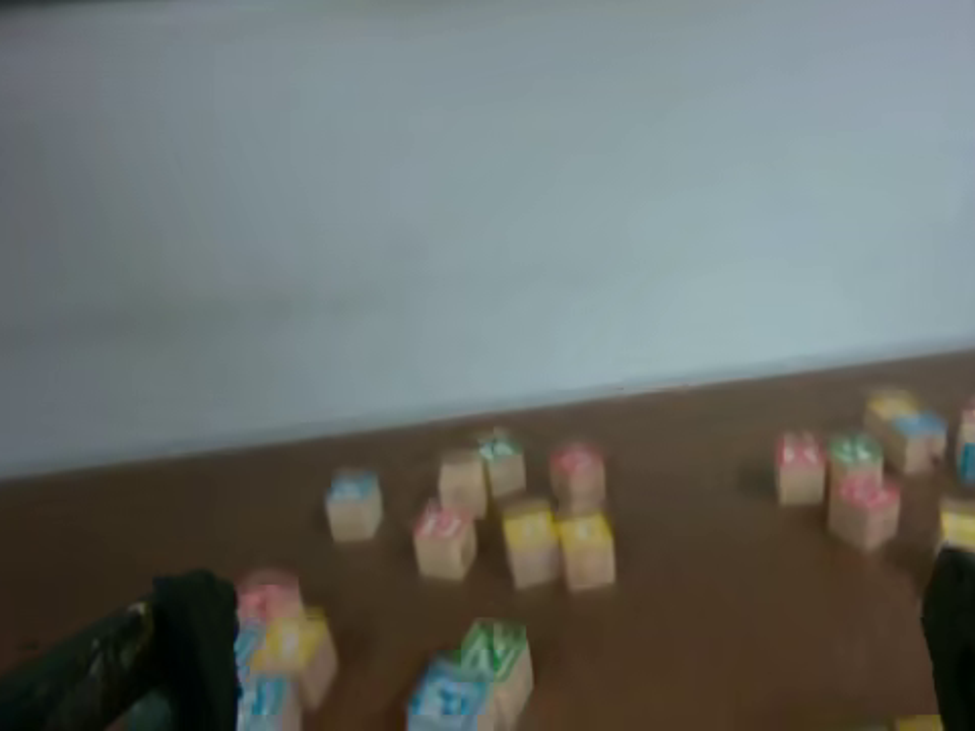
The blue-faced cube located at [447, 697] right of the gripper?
no
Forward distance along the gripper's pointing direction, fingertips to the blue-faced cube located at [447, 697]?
0.13 metres
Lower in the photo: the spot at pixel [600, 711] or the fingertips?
the spot at pixel [600, 711]
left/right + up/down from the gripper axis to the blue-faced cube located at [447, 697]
left: 0.05 metres, down: 0.19 metres
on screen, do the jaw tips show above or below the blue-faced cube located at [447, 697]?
above
